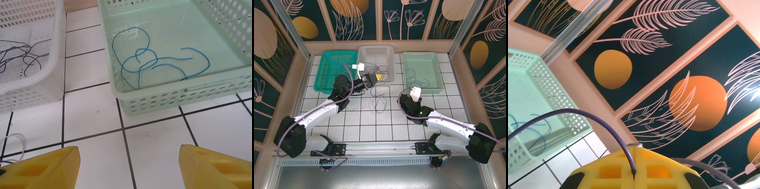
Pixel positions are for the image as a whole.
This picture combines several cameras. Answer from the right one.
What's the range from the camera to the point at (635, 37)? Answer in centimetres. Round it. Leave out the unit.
70
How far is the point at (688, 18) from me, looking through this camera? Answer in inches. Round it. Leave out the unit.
26
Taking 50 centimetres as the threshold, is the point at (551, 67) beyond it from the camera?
yes
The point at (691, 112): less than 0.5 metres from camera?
no
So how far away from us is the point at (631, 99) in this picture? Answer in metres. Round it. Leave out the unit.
0.72
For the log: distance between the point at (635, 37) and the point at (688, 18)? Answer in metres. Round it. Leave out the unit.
0.23
